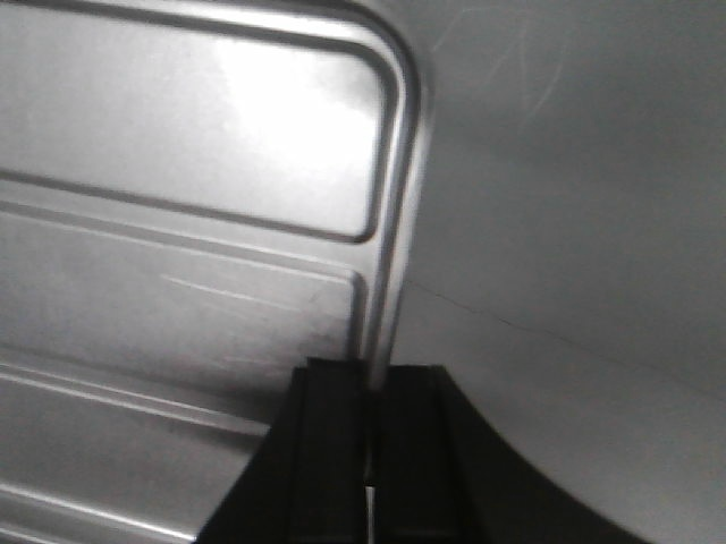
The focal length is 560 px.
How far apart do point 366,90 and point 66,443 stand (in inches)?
4.54

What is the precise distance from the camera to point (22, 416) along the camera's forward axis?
140 mm

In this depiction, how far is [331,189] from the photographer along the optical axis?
0.361 ft

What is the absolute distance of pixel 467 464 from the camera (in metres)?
0.081

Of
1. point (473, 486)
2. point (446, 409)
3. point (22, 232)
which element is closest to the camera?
point (473, 486)

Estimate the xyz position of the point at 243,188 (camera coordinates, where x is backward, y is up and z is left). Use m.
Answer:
(-0.113, 0.013, 0.024)

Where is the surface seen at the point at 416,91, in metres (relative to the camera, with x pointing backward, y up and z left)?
(-0.103, 0.030, -0.010)

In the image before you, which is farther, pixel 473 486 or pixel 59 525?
pixel 59 525

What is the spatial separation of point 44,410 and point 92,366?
19mm

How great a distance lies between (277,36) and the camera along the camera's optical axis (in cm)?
10.4

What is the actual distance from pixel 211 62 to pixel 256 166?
0.021m

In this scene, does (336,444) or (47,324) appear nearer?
(336,444)

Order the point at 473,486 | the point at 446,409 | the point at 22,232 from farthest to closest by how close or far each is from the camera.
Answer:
the point at 22,232, the point at 446,409, the point at 473,486

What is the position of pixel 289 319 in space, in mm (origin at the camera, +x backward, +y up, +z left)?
(-119, -14, 15)

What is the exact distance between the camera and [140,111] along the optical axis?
0.111 m

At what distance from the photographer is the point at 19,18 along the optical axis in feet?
0.361

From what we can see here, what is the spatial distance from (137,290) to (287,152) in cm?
4.8

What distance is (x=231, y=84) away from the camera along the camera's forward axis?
0.108 metres

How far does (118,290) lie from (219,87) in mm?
51

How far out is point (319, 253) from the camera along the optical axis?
11.5 centimetres

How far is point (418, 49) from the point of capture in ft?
0.328

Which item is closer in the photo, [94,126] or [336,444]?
[336,444]

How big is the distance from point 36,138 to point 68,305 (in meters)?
0.037
